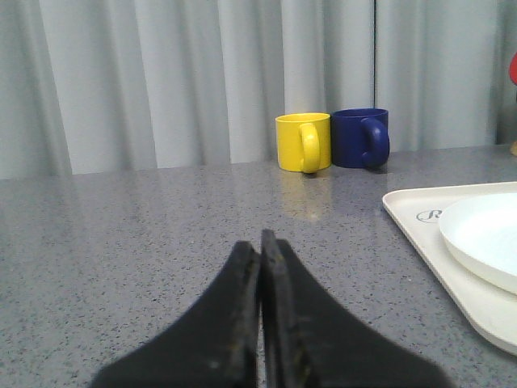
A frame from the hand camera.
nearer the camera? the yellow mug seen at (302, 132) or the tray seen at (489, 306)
The tray
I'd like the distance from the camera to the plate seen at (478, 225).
38.0 cm
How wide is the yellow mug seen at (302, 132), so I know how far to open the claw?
8.3 cm
